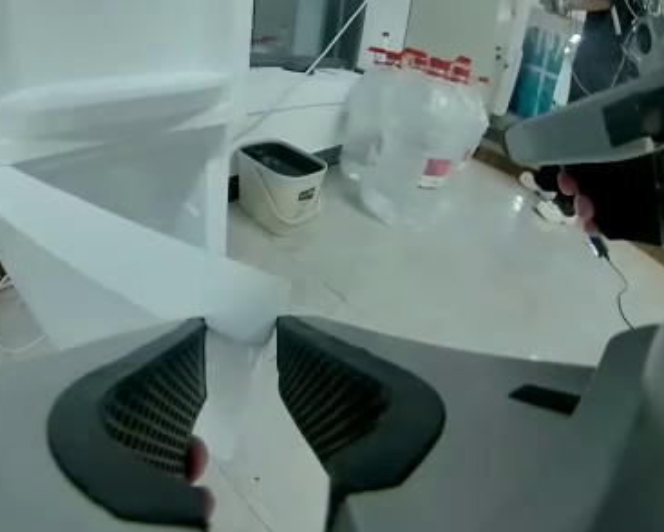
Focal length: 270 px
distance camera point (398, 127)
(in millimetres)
About 765 mm.
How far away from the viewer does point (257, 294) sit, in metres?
About 0.129 m.
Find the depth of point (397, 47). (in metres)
About 1.073 m.
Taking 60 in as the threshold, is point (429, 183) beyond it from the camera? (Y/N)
N.
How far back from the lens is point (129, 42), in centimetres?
About 14.3 cm.
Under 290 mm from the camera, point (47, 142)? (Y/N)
Y.
